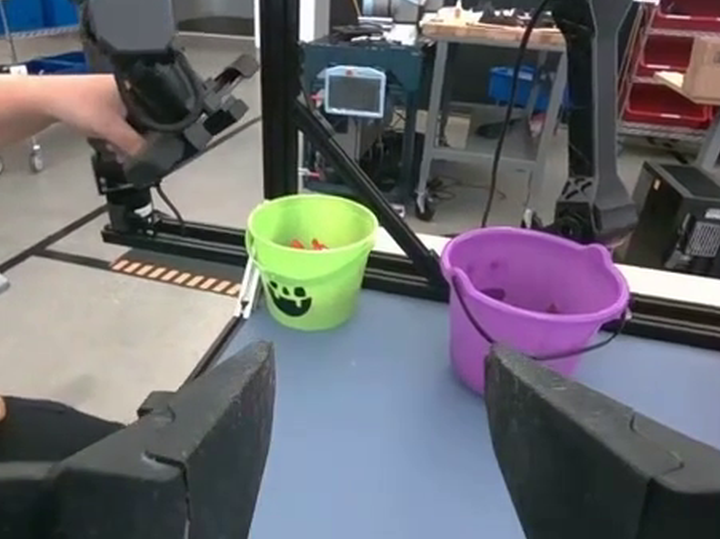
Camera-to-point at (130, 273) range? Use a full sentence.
The picture puts the point at (130, 273) at a depth of 221.6 cm.
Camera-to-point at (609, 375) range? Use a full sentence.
The picture puts the point at (609, 375) at a depth of 56.6 cm.
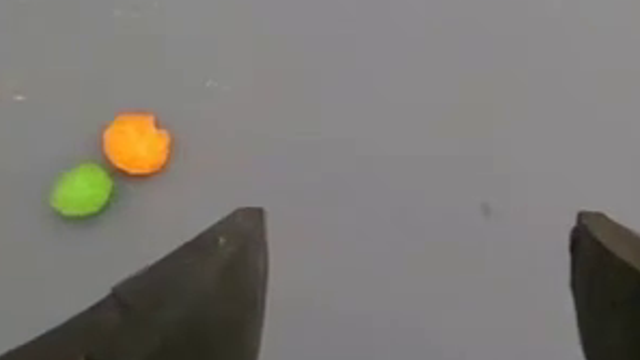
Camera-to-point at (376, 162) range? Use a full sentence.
The picture puts the point at (376, 162) at a depth of 19.3 cm.
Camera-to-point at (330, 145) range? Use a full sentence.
The picture puts the point at (330, 145) at a depth of 19.2 cm.
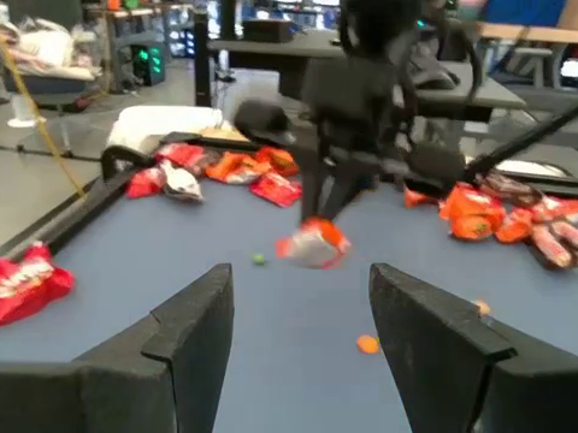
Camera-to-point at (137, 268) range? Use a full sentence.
The picture puts the point at (137, 268) at a depth of 40.7 cm.
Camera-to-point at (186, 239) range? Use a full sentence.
The picture puts the point at (186, 239) at a depth of 46.0 cm.
